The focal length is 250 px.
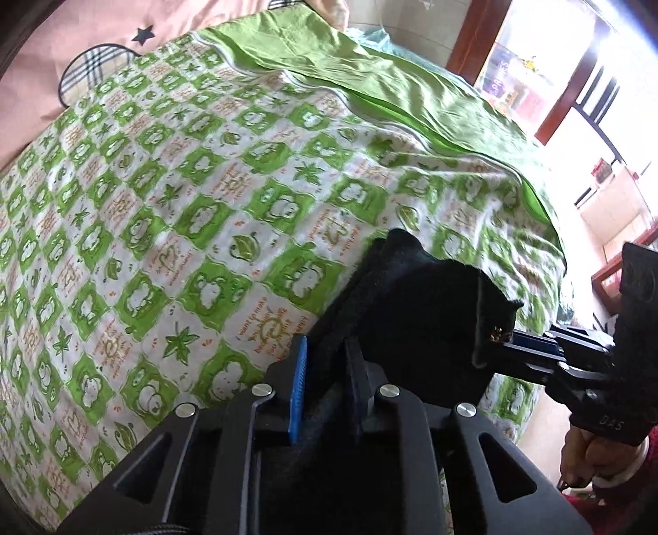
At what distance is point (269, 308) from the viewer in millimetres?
151

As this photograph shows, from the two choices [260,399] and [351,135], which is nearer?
[260,399]

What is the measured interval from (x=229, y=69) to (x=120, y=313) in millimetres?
373

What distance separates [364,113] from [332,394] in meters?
0.300

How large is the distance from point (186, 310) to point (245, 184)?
10.8cm

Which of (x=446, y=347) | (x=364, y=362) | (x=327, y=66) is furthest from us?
(x=327, y=66)

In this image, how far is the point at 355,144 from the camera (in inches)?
8.99

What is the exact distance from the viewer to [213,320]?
14.5 cm

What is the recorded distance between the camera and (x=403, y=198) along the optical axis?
19.0 cm

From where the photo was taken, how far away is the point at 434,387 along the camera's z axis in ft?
0.390

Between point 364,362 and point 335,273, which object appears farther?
point 335,273

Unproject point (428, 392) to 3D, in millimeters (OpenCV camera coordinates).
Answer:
(56, 62, 118)

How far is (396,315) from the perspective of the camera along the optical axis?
130 mm

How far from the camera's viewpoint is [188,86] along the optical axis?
245 millimetres

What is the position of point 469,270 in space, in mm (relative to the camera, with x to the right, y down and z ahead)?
(84, -4, 128)

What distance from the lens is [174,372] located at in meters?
0.129

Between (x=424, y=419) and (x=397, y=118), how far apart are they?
1.045 ft
